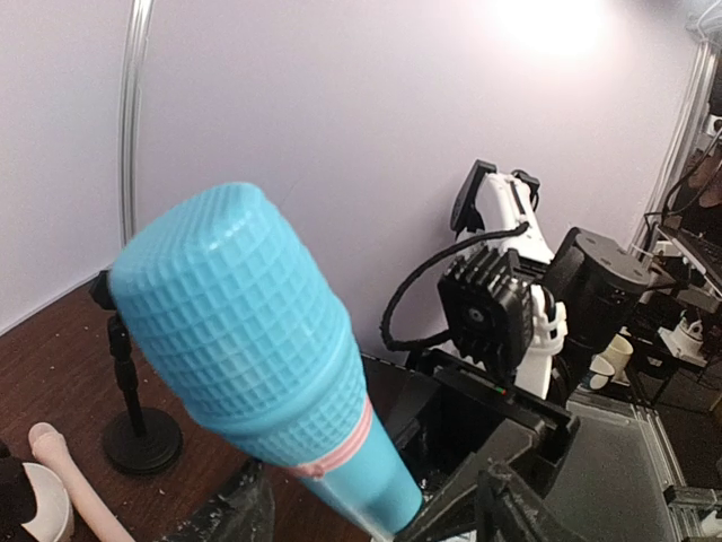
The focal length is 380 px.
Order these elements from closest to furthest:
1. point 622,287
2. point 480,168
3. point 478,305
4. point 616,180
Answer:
1. point 478,305
2. point 622,287
3. point 480,168
4. point 616,180

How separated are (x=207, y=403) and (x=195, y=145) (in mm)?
741

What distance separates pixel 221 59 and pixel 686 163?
0.832m

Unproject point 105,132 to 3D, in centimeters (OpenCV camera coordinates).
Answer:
(-56.0, -31.6, 62.5)

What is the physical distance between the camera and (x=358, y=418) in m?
0.090

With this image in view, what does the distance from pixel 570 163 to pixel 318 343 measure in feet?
1.940

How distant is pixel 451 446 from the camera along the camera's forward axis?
8.02 inches

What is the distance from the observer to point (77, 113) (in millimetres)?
536

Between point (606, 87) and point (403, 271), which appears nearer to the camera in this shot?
point (606, 87)

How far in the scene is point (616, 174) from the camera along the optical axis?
0.510 meters

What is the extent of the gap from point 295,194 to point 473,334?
0.559 metres

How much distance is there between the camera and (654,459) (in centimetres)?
53.4

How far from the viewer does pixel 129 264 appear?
61 millimetres

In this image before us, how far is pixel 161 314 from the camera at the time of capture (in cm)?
5.9

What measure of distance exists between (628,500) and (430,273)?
531mm

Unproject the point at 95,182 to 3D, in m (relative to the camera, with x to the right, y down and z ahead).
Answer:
(-0.585, -0.212, 0.643)

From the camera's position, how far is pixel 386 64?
53.4cm

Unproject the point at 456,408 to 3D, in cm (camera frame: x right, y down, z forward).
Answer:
(4.6, 6.7, 19.1)

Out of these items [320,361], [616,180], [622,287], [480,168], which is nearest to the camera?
[320,361]

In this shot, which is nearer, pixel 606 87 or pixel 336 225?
pixel 606 87

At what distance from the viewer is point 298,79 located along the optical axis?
22.66 inches

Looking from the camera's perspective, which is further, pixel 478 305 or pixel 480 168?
pixel 480 168

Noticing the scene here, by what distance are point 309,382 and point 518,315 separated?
95 millimetres
